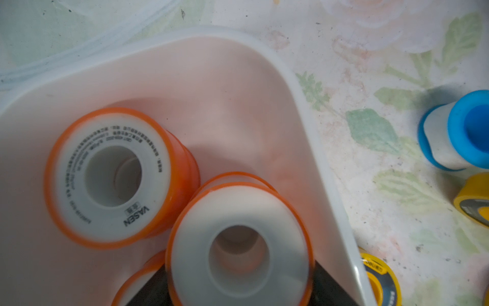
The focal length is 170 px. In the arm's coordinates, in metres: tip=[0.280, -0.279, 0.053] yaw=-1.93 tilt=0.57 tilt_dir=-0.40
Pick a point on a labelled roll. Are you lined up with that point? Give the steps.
Labelled roll: at (124, 149)
Going straight down, the gripper lands at: (238, 236)
Offset right in the image ≈ -0.063 m
Offset up in the image ≈ 0.057 m
Image right, in the arm's axes = (cos(yaw), sin(yaw)) = (cos(-1.93), sin(-1.93)) = (-0.352, -0.936)
Image up, in the arm's axes = (-sin(yaw), cos(yaw)) = (0.936, -0.352)
Move = offset right × image right + offset up × image up = -0.063 × (-0.352, -0.936) + 0.057 × (0.936, -0.352) = (0.076, 0.039) m
Goal = tip + move = (0.280, -0.279) + (0.076, 0.039) = (0.356, -0.240) m
Length of the move = √(0.076² + 0.039²) = 0.085 m
Lined up (within 0.02 m)? 0.085 ≥ 0.02, so no
